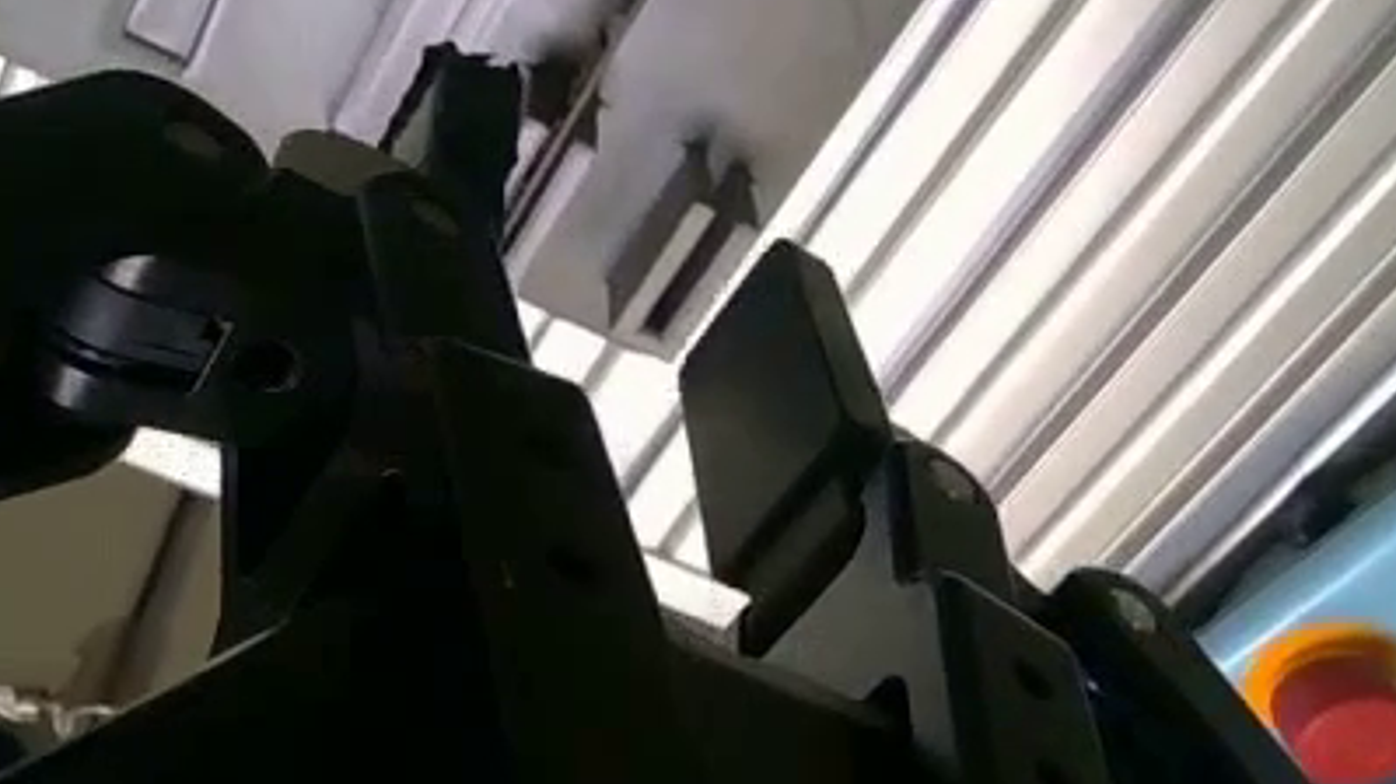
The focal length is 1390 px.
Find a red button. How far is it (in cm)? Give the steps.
Pixel: (1348, 719)
Edges: (1310, 665), (1386, 778)
Size in the image = √((1386 - 1310)² + (778 - 665)²) = 136 px
Physical size ≈ 2.9 cm
Distance from the camera = focal length · physical size / size in the image = 1390 · 2.9 / 136 = 29.6 cm
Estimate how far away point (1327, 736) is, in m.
0.301
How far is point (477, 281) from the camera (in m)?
0.111
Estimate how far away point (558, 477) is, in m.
0.086
